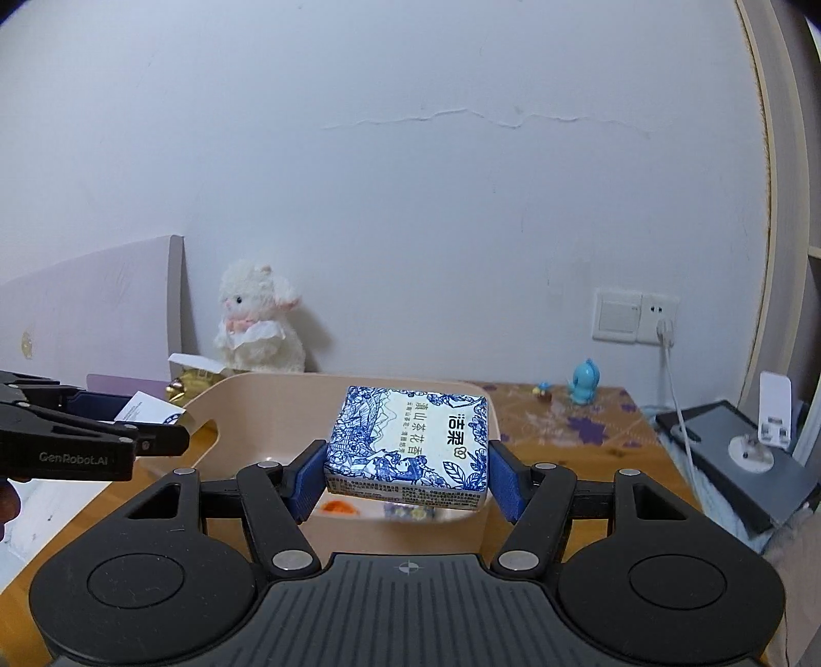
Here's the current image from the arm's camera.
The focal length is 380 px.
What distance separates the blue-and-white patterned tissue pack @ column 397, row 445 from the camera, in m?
Approximately 0.133 metres.
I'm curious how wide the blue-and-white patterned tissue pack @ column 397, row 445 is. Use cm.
My estimate is 5.6 centimetres.
